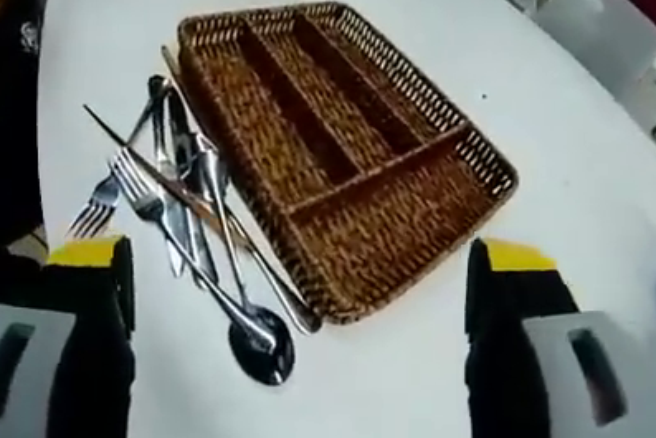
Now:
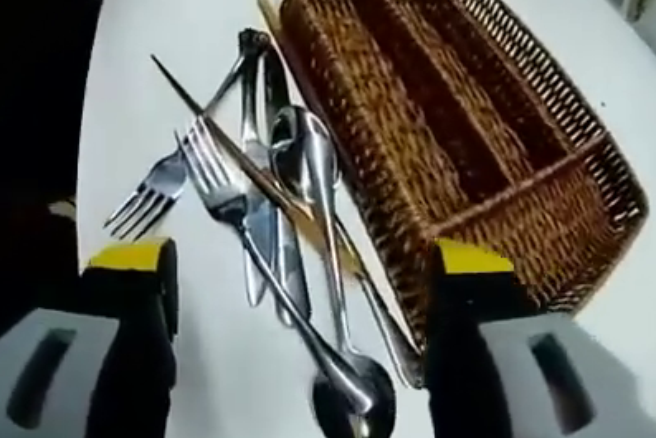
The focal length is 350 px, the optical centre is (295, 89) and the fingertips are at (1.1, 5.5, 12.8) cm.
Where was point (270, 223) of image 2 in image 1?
[182, 218]
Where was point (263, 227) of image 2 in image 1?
[177, 221]
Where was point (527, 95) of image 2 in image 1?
[384, 101]
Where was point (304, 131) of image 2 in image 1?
[199, 151]
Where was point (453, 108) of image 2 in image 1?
[314, 120]
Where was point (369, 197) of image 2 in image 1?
[248, 192]
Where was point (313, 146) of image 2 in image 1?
[208, 161]
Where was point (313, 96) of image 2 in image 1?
[204, 124]
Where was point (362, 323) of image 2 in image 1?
[258, 284]
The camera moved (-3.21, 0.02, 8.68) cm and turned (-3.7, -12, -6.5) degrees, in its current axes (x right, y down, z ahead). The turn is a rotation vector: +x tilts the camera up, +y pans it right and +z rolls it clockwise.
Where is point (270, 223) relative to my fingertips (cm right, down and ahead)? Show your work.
Same point in image 1: (182, 218)
Lens distortion: too large to triangulate
Estimated depth ≈ 20.1 cm
Right of the camera ≈ -1.5 cm
Down from the camera ≈ 8.2 cm
Offset = (right, down, depth) - fingertips = (-1.5, 8.2, 20.1) - (1.1, 5.5, 12.8) = (-2.6, 2.7, 7.3) cm
Is that point where the fingertips would close? no
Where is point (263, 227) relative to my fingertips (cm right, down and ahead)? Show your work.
Same point in image 1: (177, 221)
Lens distortion: too large to triangulate
Estimated depth ≈ 19.9 cm
Right of the camera ≈ -1.9 cm
Down from the camera ≈ 8.3 cm
Offset = (right, down, depth) - fingertips = (-1.9, 8.3, 19.9) - (1.1, 5.5, 12.8) = (-3.0, 2.8, 7.1) cm
Is that point where the fingertips would close? no
